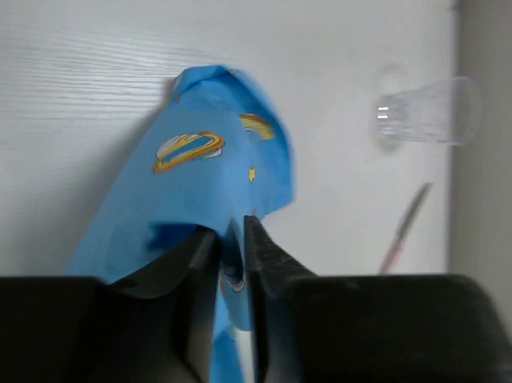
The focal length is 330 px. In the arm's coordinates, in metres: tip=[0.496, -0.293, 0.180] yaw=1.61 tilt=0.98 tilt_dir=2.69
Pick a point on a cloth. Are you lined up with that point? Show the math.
Cloth: at (198, 163)
Going straight down, the gripper lands at: (230, 220)
Error right in the picture ≈ -0.001 m
Error up in the picture ≈ 0.025 m
Picture right, in the arm's axes = (cos(yaw), sin(yaw)) = (cos(1.61), sin(1.61)) = (-0.039, 0.999)
Picture up, in the arm's axes = (-sin(yaw), cos(yaw)) = (-0.999, -0.039)
Move = error right * picture right + error up * picture up = -0.001 * (-0.039, 0.999) + 0.025 * (-0.999, -0.039) = (-0.025, -0.002) m
Goal = tip + move = (0.496, -0.293) + (-0.025, -0.002) = (0.471, -0.295) m
Length of the move = sqrt((-0.025)^2 + (-0.002)^2) = 0.025 m
Lined up (within 0.02 m)? 0.025 >= 0.02, so no
